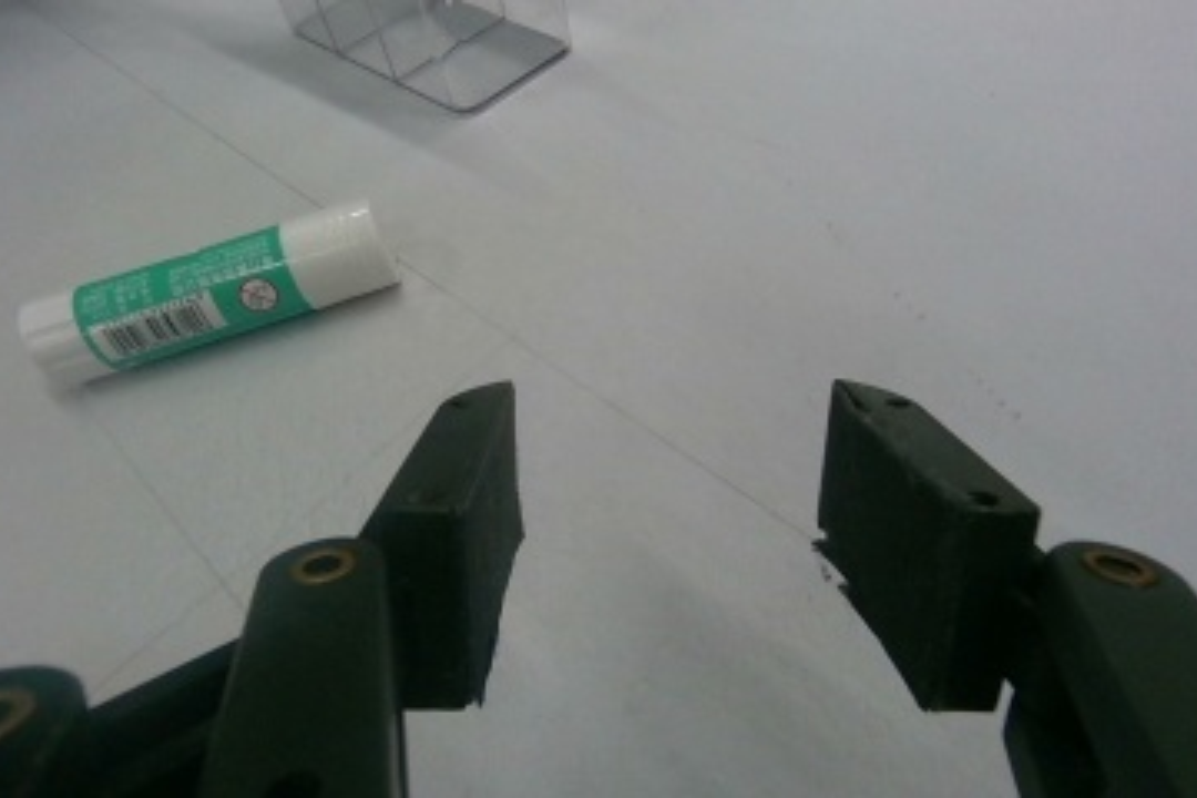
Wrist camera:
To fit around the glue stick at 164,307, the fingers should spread 23mm.
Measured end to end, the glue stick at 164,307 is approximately 94mm.
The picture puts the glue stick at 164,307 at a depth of 190mm.
